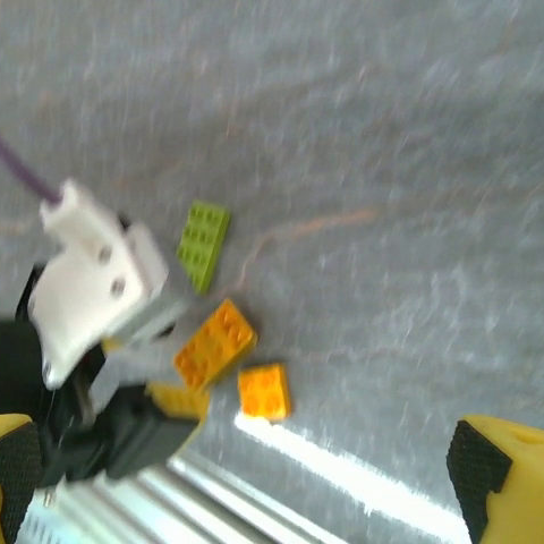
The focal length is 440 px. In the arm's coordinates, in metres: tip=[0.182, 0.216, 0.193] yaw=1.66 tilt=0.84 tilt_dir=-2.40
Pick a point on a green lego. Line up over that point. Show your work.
Green lego: pixel (203, 237)
Where the gripper would land: (430, 380)
Gap right in the picture ≈ -0.148 m
Gap up in the picture ≈ 0.099 m
Picture right, in the arm's axes = (cos(yaw), sin(yaw)) = (cos(1.66), sin(1.66)) = (-0.089, 0.996)
Picture up, in the arm's axes = (-sin(yaw), cos(yaw)) = (-0.996, -0.089)
Move = gap right × picture right + gap up × picture up = -0.148 × (-0.089, 0.996) + 0.099 × (-0.996, -0.089) = (-0.085, -0.156) m
New position = tip + move = (0.182, 0.216) + (-0.085, -0.156) = (0.097, 0.060) m
Distance to move = √((-0.085)² + (-0.156)²) = 0.178 m
Lined up to begin with (within 0.02 m)? 0.178 ≥ 0.02, so no
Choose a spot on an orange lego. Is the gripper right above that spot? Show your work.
Orange lego: pixel (263, 385)
Where the gripper would land: (430, 380)
Gap right in the picture ≈ -0.099 m
Gap up in the picture ≈ -0.006 m
Picture right, in the arm's axes = (cos(yaw), sin(yaw)) = (cos(1.66), sin(1.66)) = (-0.089, 0.996)
Picture up, in the arm's axes = (-sin(yaw), cos(yaw)) = (-0.996, -0.089)
Move = gap right × picture right + gap up × picture up = -0.099 × (-0.089, 0.996) + (-0.006) × (-0.996, -0.089) = (0.015, -0.098) m
New position = tip + move = (0.182, 0.216) + (0.015, -0.098) = (0.197, 0.118) m
Distance to move = √(0.015² + (-0.098)²) = 0.099 m
Lined up (within 0.02 m)? 0.099 ≥ 0.02, so no
